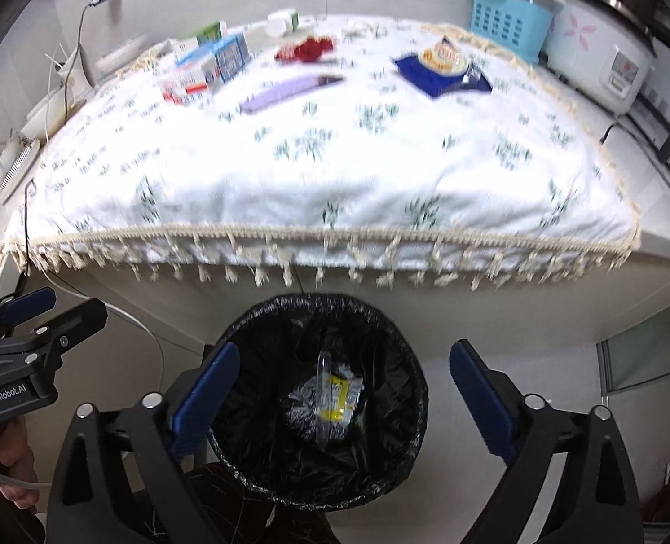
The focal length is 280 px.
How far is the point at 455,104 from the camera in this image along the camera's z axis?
7.91 inches

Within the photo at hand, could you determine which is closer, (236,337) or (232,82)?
(232,82)

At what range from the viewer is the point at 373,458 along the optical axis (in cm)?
32.5

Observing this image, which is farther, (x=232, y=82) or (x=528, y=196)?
(x=232, y=82)

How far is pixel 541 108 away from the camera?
0.699 feet

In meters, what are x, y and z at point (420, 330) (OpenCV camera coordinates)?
(0.157, 0.109, 0.489)

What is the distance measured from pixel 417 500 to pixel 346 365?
64.6 cm

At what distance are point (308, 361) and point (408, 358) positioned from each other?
0.230 metres

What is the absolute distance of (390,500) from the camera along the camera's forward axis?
666mm

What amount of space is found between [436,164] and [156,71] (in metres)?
0.529

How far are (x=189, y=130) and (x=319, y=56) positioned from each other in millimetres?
166

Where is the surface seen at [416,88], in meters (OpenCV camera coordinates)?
(0.076, -0.176, 0.214)

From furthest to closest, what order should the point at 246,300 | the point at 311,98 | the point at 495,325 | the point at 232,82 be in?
the point at 495,325, the point at 246,300, the point at 232,82, the point at 311,98

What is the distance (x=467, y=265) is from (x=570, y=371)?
3.807 feet

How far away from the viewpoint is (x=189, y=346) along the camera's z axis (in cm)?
74.9

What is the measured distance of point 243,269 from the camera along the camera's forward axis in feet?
0.850

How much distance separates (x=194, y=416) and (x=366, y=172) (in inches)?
5.94

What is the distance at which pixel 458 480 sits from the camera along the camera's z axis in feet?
2.209

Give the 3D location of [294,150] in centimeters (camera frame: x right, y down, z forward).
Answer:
(-2.7, -8.0, 16.9)

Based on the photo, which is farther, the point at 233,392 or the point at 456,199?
the point at 233,392

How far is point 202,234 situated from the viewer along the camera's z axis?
191 mm

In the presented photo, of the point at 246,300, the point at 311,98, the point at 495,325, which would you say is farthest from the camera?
the point at 495,325

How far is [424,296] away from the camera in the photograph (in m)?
0.351
